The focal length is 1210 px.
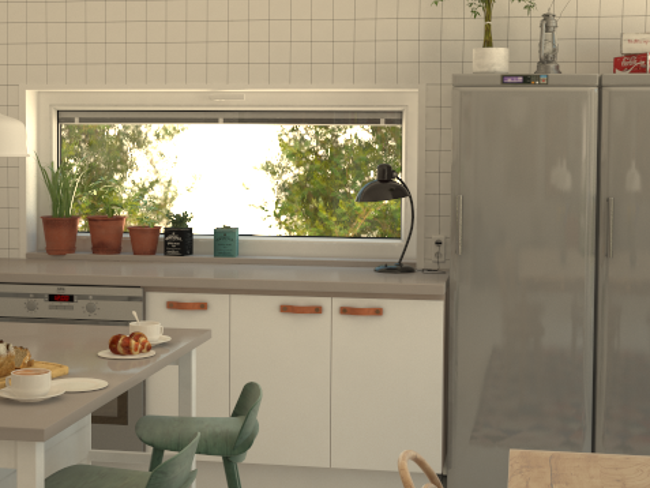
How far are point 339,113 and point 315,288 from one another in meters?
1.05

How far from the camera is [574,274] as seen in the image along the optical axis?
4751 mm

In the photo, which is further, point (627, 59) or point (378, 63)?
point (378, 63)

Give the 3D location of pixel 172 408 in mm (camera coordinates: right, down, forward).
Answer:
(-633, 679, 5024)

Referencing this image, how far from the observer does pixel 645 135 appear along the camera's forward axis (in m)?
4.66

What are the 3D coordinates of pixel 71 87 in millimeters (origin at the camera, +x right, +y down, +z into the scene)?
(-1174, -723, 5559)

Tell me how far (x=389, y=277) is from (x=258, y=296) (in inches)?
21.5

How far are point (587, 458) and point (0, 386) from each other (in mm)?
1437

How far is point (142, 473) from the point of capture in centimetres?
306

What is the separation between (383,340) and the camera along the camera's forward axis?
4.85 meters

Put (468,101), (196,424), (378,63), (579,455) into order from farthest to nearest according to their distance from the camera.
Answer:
(378,63) > (468,101) > (196,424) > (579,455)

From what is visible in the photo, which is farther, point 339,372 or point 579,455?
point 339,372

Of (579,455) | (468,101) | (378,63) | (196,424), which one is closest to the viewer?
(579,455)

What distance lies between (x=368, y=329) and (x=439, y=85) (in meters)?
1.17

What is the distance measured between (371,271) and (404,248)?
18 centimetres

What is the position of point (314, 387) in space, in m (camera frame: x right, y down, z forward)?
(-0.04, 0.58, 4.92)

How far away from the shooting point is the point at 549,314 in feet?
15.7

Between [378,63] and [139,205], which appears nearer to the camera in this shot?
[378,63]

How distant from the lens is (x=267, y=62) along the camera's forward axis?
540cm

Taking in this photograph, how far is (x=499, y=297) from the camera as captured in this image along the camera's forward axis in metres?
4.80

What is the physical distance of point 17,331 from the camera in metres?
3.93

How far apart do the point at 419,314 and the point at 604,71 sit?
135cm

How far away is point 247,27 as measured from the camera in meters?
5.41
